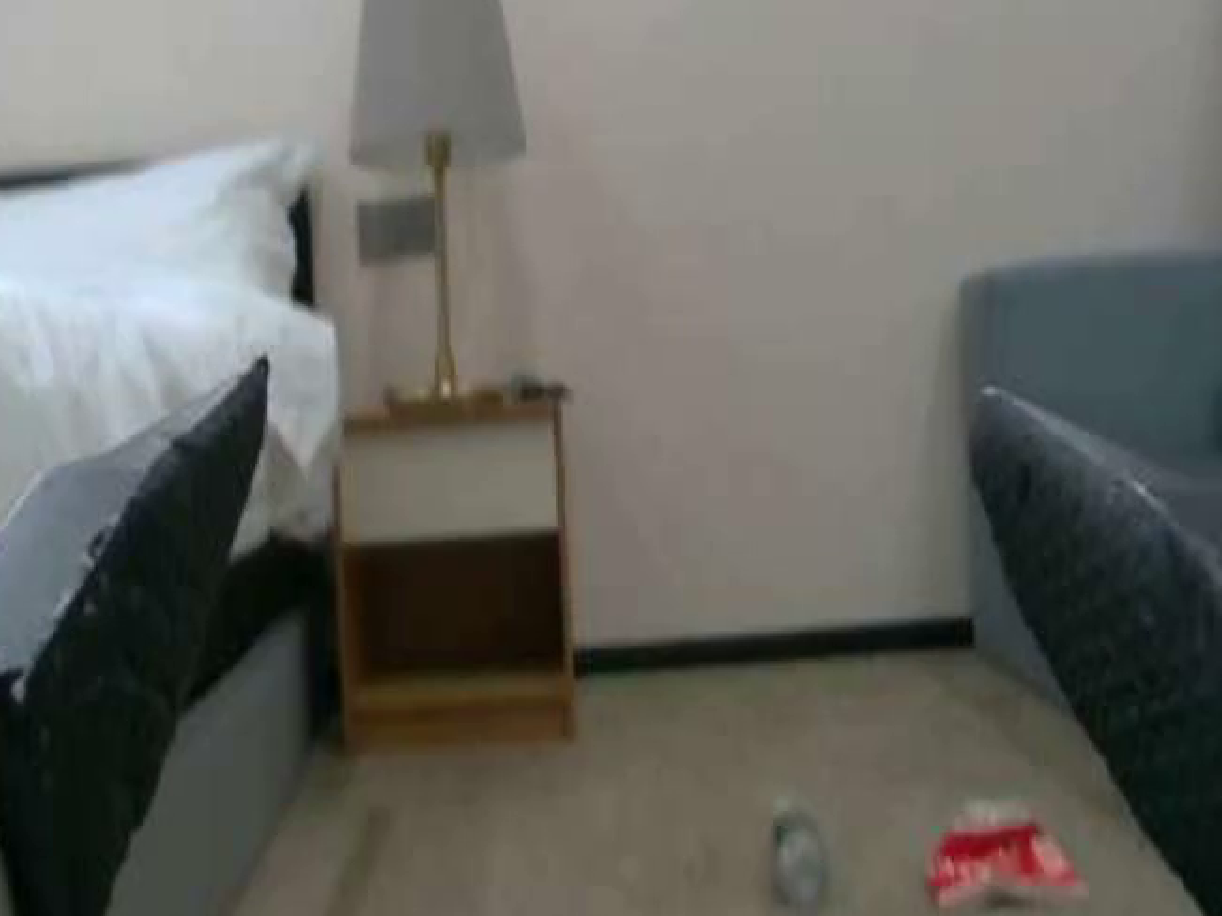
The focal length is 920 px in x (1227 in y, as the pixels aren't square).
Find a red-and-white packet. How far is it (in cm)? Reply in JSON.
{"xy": [995, 854], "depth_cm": 104.1}
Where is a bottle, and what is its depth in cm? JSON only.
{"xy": [802, 868], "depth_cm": 104.2}
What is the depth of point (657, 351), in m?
1.905
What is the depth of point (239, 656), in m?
1.302
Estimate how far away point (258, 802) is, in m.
1.239
